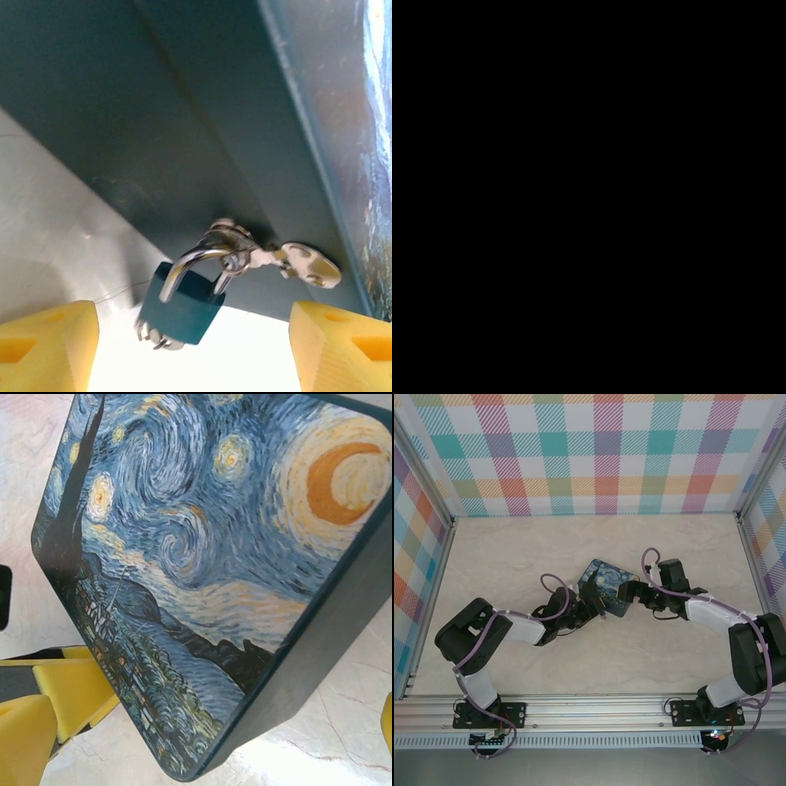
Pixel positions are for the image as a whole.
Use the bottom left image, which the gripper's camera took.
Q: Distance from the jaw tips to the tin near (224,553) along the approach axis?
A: 29 mm
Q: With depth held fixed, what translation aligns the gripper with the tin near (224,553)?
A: right by 2 mm / up by 37 mm
